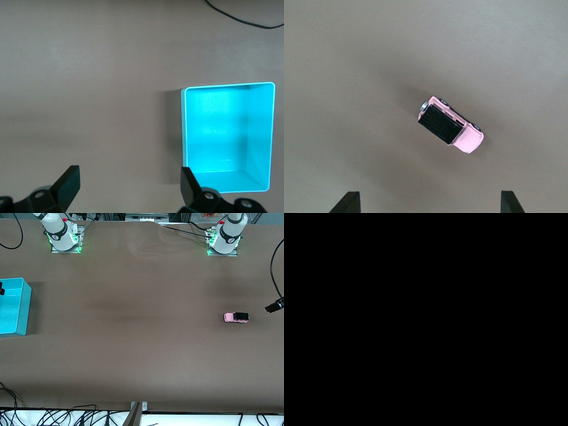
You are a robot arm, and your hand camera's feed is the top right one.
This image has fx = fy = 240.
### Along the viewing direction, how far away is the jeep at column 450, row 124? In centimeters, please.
41.3

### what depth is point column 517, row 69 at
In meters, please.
0.419

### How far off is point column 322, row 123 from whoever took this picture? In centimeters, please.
51.4

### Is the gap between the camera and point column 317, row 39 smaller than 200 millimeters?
nope

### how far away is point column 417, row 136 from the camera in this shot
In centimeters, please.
48.5

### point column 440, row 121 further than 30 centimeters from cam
yep

